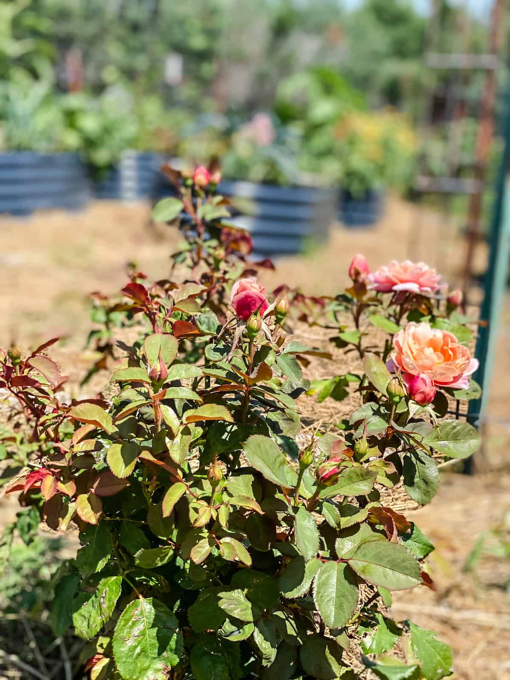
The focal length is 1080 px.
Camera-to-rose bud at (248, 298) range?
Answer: Approx. 102.0 centimeters.
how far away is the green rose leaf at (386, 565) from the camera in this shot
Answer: Approx. 98.2 centimeters.
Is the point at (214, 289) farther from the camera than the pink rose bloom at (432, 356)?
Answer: Yes.
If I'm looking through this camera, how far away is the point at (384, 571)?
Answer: Approx. 97.9 centimeters.
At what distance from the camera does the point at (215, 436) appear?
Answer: Approx. 104.7 centimeters.
